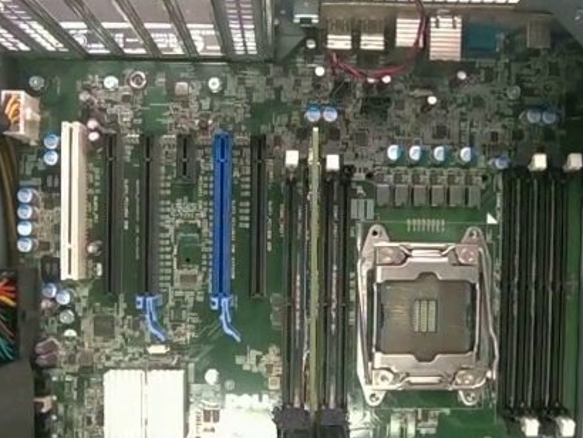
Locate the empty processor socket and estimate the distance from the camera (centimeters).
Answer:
(427, 319), 31.9 centimeters

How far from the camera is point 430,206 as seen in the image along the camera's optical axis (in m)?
0.324

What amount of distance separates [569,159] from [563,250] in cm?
5.3

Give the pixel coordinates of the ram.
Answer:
(316, 276)

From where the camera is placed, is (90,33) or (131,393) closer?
(90,33)

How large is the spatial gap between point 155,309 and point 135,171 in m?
0.079

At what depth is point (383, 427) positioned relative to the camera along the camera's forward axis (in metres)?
0.319

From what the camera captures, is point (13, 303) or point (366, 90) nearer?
point (13, 303)

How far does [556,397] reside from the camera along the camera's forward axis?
1.045 feet

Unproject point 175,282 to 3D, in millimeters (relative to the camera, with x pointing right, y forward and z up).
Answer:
(-66, 318, -36)

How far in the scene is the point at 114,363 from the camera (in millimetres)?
316

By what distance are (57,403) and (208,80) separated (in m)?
0.204

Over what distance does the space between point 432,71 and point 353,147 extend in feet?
0.197

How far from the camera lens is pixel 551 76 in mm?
330

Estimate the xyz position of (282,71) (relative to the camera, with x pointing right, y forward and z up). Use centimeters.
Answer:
(-0.5, 32.5, 8.4)

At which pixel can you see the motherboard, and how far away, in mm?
[260, 118], 323 mm

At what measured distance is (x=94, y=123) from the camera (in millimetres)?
308

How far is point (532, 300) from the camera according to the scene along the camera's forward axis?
0.322 m

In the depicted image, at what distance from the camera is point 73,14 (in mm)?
261

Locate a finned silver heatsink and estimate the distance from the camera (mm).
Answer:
[144,404], 306 mm
